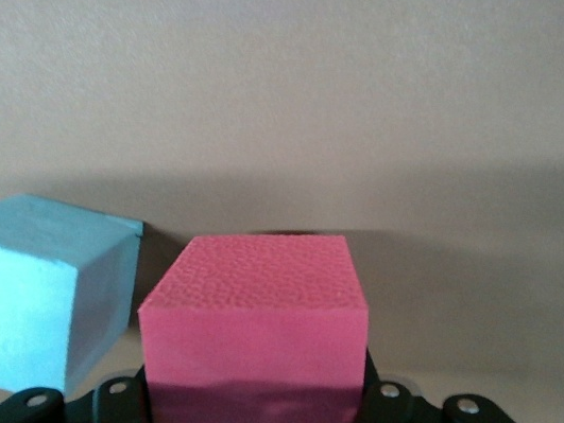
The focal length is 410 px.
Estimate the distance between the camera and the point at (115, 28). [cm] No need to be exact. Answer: 18
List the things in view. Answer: Pink block, blue block, black gripper parts, plain pale surface
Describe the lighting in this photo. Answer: Dim and uneven, with soft shadows
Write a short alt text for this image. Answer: Pink and blue blocks near black gripper parts
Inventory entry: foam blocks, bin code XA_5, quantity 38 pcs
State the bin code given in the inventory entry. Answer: XA_5
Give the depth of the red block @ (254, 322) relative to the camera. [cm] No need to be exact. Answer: 11
